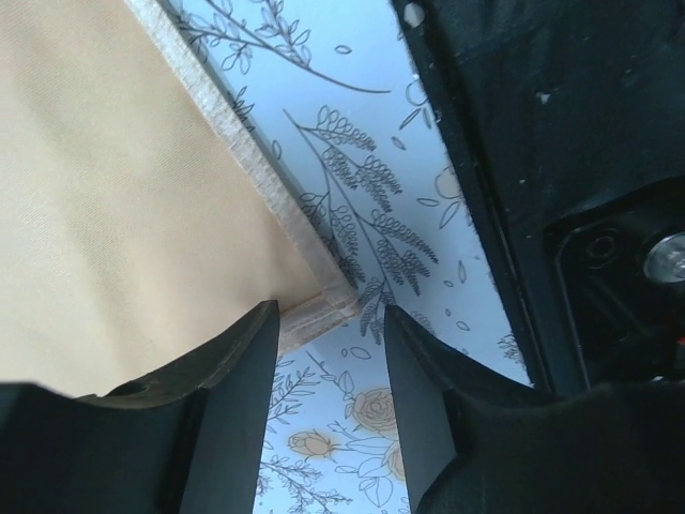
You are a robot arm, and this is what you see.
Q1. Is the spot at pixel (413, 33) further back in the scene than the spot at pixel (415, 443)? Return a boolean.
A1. true

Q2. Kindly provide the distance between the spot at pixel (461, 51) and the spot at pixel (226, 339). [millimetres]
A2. about 99 mm

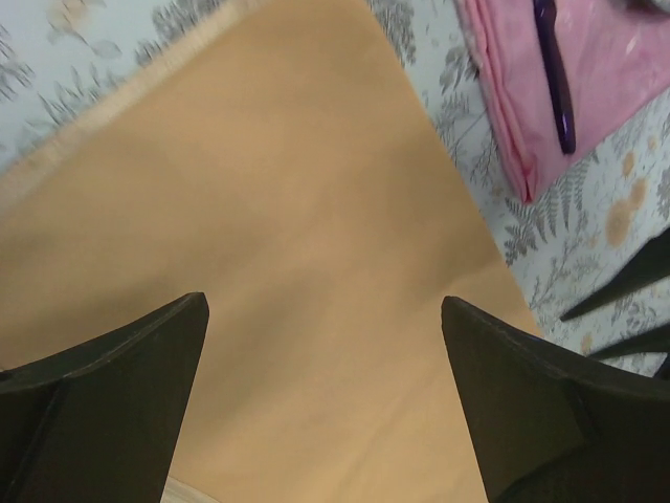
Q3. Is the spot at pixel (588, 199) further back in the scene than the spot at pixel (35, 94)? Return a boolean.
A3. true

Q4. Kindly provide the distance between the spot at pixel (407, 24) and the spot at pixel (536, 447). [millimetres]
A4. about 225 mm

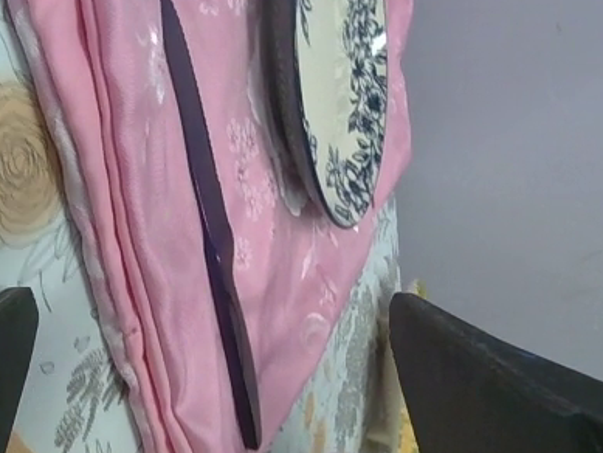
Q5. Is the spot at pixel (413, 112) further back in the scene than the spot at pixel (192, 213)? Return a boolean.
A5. true

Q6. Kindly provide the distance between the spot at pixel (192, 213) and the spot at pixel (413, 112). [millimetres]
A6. about 488 mm

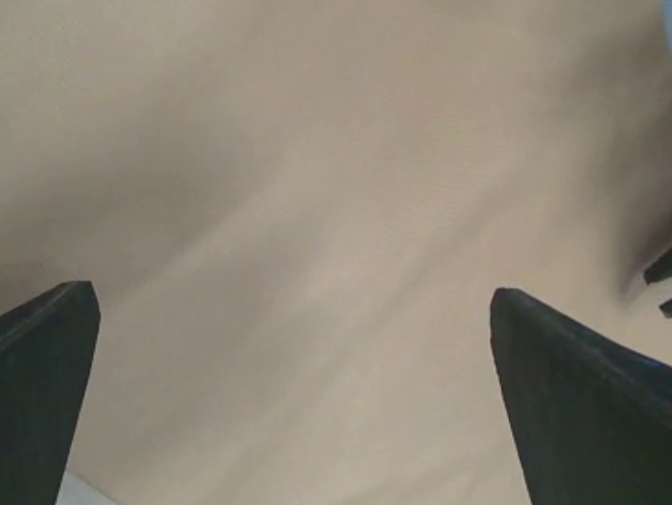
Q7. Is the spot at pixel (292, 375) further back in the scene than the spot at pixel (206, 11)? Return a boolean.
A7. true

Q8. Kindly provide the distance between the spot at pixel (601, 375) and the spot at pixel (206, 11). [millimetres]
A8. about 115 mm

